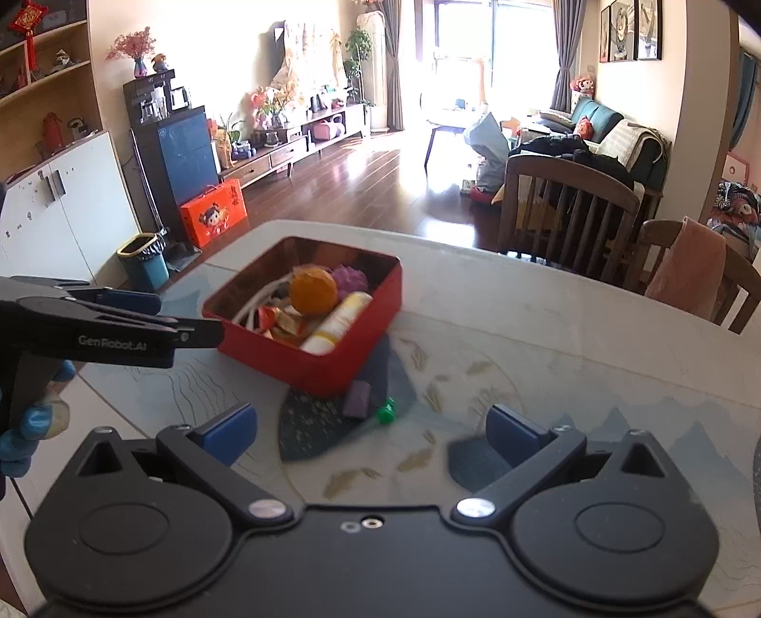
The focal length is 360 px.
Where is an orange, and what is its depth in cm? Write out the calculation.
Location: (313, 286)
Edge pixels: (313, 267), (313, 315)
Span in the image = 315 − 267 = 48 px
Real span ≈ 5.2 cm
Depth = focal length × real span ÷ span in the image = 360 × 5.2 ÷ 48 = 39.0 cm
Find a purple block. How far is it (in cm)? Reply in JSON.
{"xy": [357, 395], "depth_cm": 33.7}
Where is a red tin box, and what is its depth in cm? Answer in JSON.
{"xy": [321, 376], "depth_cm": 32.8}
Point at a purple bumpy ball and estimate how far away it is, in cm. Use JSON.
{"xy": [350, 280], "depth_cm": 41.5}
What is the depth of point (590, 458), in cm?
7.4
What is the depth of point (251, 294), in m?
0.452
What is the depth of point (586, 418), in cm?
31.1
